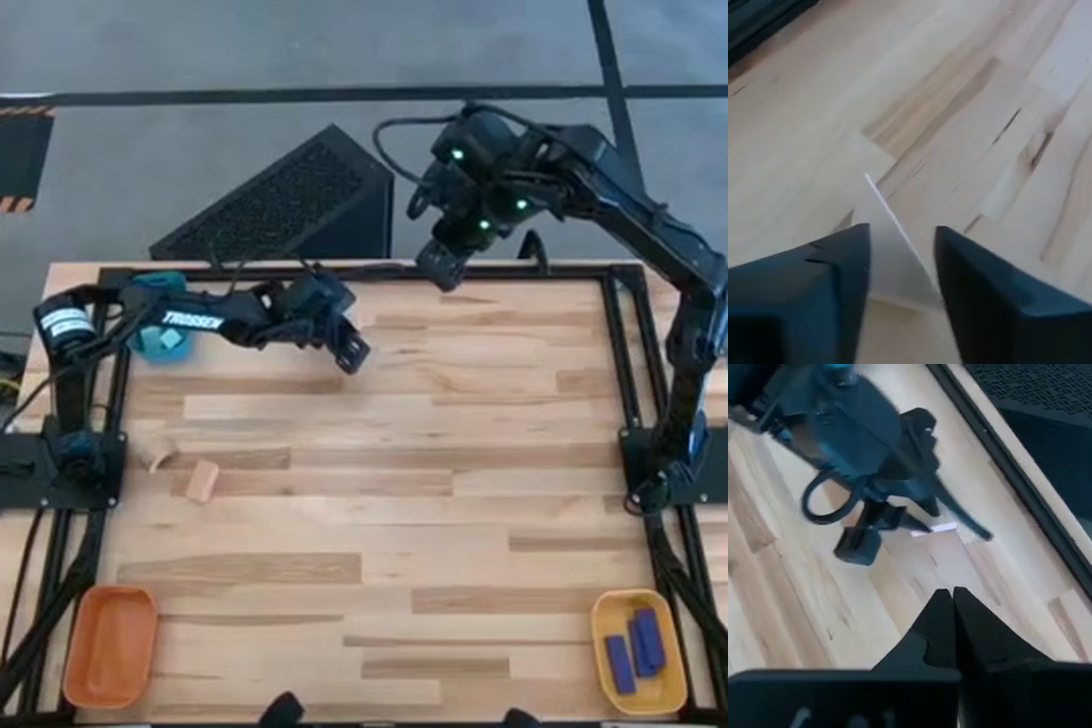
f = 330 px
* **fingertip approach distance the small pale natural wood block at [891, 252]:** 22 mm
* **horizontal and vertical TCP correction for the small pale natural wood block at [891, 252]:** left: 1 mm / down: 17 mm
